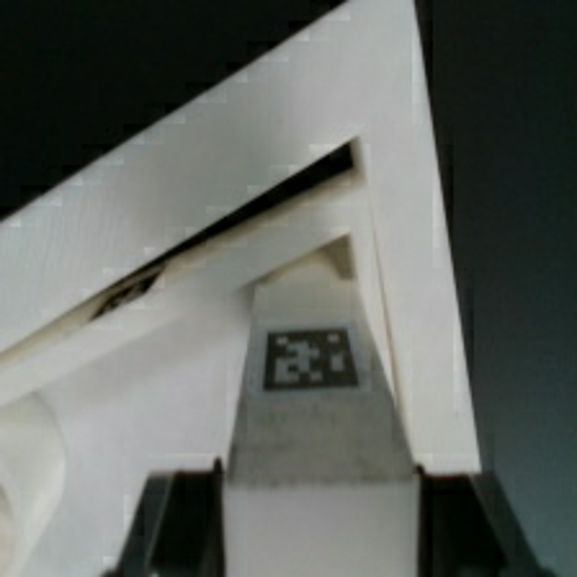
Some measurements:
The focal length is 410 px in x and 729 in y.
Please report the distance between the lens and pixel [310, 78].
1) 11.5 cm 2) 18.6 cm
1) 11.5 cm
Pixel [122, 387] is further than pixel [166, 312] by how much?
1) 3.0 cm 2) 5.6 cm
1) 3.0 cm
Estimate the camera's range to pixel [233, 385].
1) 15.5 cm 2) 6.7 cm 3) 10.2 cm
1) 15.5 cm
How far does pixel [369, 549] lie from the point of view of this shot?
1) 2.8 cm 2) 6.5 cm 3) 4.3 cm
2) 6.5 cm
Range to pixel [104, 119]?
1) 14.2 cm 2) 2.9 cm 3) 8.3 cm 4) 4.9 cm
1) 14.2 cm
